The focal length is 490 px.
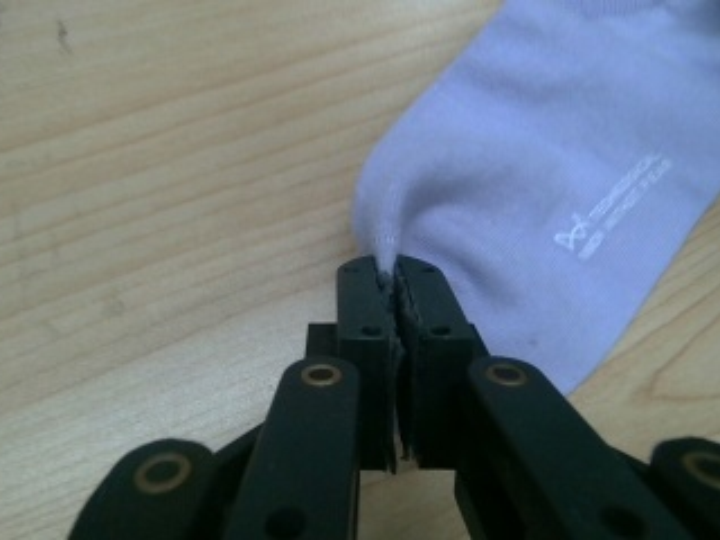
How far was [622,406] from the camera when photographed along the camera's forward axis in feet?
0.397

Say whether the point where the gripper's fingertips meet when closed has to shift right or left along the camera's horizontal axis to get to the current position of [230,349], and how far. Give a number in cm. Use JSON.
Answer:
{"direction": "left", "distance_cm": 3.6}

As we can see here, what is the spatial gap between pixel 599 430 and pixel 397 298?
0.063 m

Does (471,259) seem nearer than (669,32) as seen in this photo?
Yes

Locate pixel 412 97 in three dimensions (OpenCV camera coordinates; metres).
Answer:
(0.016, -0.054, 0.155)

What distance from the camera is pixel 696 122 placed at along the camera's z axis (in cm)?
14.6

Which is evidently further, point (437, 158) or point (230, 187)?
point (230, 187)

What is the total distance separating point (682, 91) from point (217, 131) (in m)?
0.140

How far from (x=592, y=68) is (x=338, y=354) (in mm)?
127

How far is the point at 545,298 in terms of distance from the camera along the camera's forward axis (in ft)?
0.353

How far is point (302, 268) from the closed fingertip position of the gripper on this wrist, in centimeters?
2.6

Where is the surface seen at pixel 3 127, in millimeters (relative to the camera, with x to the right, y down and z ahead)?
(-108, -43, 142)

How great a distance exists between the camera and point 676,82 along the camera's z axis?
15.2cm

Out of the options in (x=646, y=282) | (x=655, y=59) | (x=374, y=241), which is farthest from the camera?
(x=655, y=59)

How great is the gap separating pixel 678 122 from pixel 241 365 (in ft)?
0.457

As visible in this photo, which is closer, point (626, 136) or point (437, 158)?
point (437, 158)

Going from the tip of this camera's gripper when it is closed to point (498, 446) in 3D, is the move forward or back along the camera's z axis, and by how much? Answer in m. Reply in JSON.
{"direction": "back", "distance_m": 0.052}

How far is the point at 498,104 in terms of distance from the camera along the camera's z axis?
0.141 m

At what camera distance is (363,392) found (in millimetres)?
78

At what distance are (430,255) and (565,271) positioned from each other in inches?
1.22

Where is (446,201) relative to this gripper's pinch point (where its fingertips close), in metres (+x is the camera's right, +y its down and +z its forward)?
(0.016, -0.024, 0.003)

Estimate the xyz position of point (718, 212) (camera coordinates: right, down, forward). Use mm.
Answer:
(103, -16, 144)

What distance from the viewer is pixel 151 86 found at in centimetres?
15.1

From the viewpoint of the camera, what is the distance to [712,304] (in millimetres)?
133

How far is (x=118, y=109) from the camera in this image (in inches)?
5.77

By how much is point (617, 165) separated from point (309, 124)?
8.7cm

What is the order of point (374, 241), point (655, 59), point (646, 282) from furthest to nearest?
point (655, 59), point (646, 282), point (374, 241)
